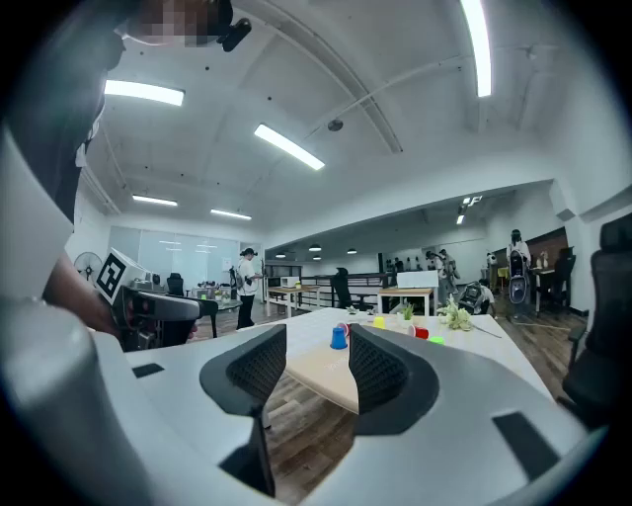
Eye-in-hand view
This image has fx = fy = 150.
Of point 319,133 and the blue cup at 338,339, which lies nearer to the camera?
blue cup at 338,339
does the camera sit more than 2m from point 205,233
Yes.
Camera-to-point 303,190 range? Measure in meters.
4.44
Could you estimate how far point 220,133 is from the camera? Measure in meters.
2.14
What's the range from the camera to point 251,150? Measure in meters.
2.73
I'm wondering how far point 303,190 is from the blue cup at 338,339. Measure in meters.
4.53
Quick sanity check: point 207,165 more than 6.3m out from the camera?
No.
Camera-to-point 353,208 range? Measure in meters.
3.26
